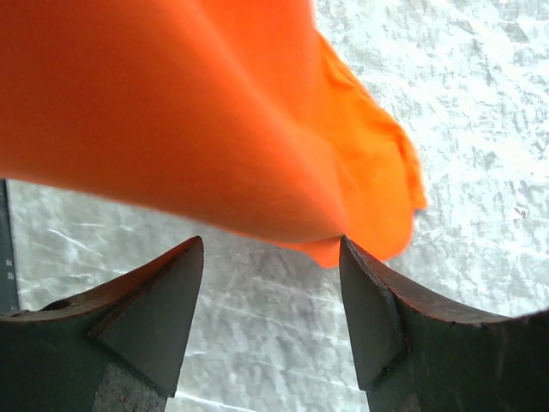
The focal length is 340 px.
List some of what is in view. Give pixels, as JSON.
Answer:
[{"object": "orange cloth", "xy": [214, 120]}]

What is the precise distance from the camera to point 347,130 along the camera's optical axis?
0.265 metres

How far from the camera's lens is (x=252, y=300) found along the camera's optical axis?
0.274 m

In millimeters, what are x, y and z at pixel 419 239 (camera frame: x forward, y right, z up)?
(273, 112, -28)

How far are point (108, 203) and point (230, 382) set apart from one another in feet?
0.583

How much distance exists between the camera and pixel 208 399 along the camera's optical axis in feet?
0.897

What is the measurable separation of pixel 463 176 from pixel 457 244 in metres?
0.055

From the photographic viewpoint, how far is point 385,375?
84mm

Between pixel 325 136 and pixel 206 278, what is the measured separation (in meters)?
0.148

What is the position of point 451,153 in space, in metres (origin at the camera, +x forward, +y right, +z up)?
(0.273, 0.139, 0.042)

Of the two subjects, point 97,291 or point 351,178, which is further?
point 351,178

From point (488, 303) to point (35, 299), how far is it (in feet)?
1.222

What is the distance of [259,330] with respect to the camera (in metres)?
0.274

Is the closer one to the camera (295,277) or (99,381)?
(99,381)

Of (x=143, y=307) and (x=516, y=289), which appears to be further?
(x=516, y=289)

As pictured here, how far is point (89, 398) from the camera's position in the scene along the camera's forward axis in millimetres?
69

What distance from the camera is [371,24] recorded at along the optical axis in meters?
0.276

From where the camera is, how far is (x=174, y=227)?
27.6cm
